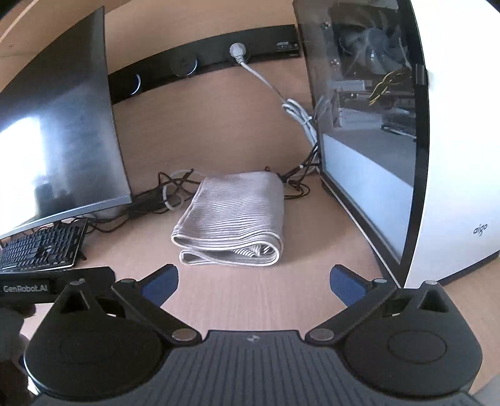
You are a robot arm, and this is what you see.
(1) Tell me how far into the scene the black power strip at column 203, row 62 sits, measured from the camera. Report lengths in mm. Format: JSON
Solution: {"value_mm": 439}
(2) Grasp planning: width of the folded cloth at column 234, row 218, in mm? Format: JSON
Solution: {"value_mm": 157}
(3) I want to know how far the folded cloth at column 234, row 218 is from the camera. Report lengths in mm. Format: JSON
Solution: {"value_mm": 331}
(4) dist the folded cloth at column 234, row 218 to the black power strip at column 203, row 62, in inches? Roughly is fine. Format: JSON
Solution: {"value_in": 15}
